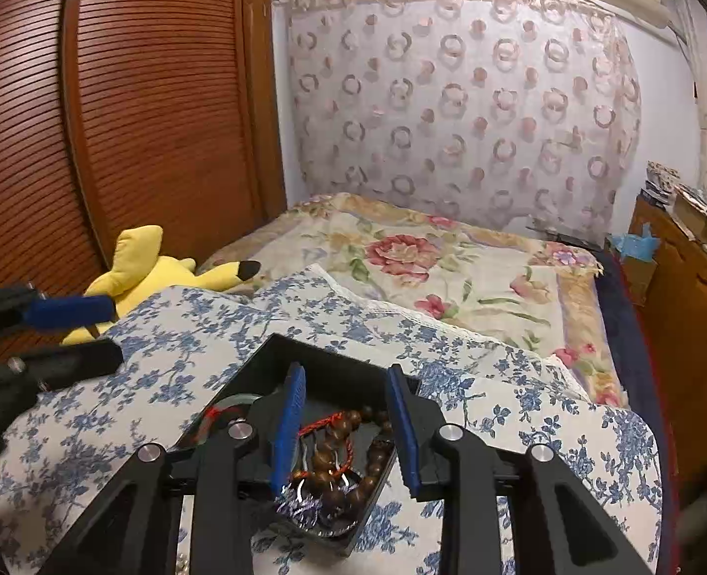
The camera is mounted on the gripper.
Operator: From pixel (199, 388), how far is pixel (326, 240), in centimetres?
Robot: Roughly 88.7 centimetres in a straight line.
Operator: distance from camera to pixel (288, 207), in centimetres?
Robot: 232.0 centimetres, roughly.
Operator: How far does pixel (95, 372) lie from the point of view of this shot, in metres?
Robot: The depth is 0.088 metres.
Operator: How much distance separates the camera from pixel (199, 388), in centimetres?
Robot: Pixel (199, 388) sits about 26.7 centimetres away.
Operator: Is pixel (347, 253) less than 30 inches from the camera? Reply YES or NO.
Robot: NO
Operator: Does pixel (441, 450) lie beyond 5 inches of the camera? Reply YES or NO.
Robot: NO
